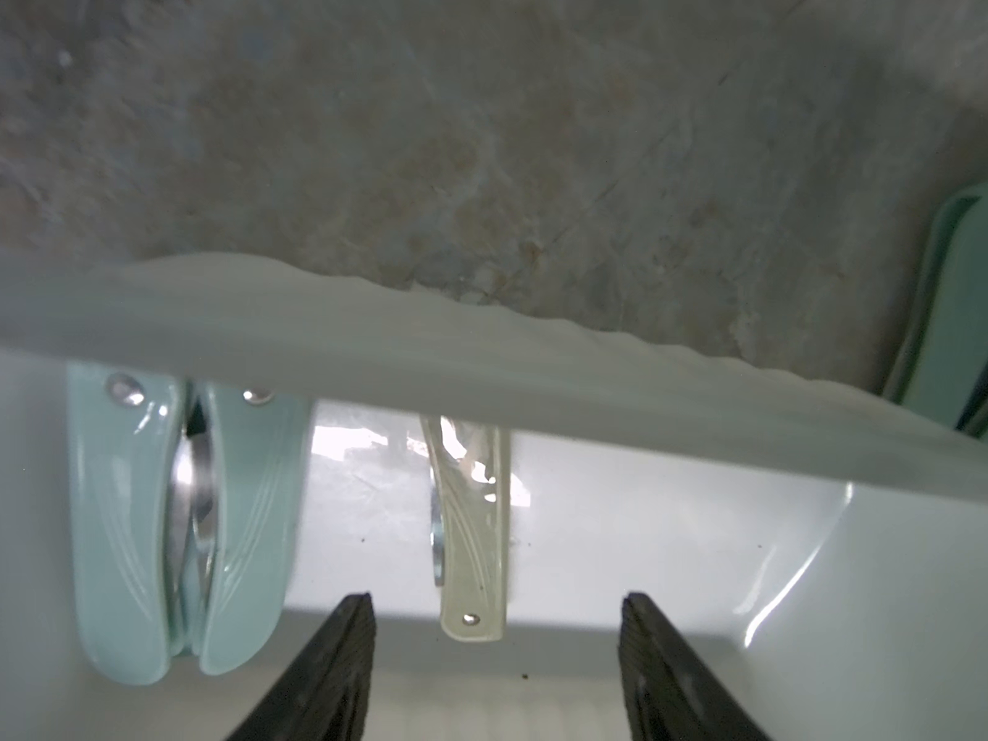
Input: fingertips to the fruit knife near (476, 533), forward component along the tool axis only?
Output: approx. 1.3in
